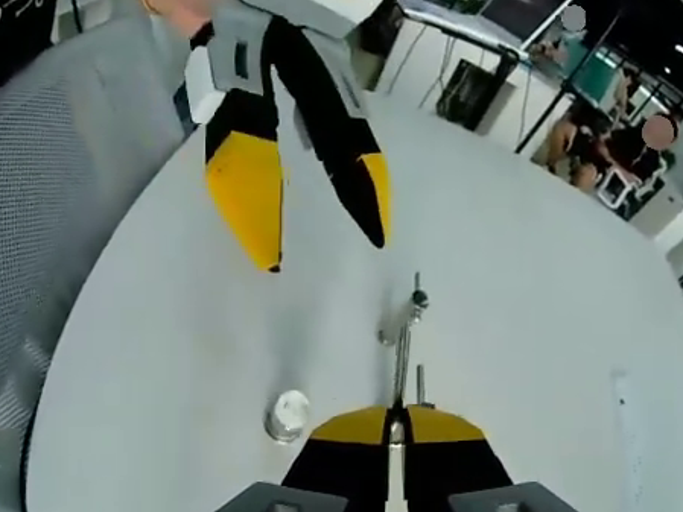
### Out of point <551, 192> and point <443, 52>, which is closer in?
point <551, 192>

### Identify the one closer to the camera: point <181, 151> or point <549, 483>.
point <549, 483>

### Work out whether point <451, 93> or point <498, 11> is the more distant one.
point <451, 93>

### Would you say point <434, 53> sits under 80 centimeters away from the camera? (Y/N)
N

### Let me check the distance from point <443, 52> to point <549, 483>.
197.4 centimeters

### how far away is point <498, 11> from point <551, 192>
50.0 centimeters

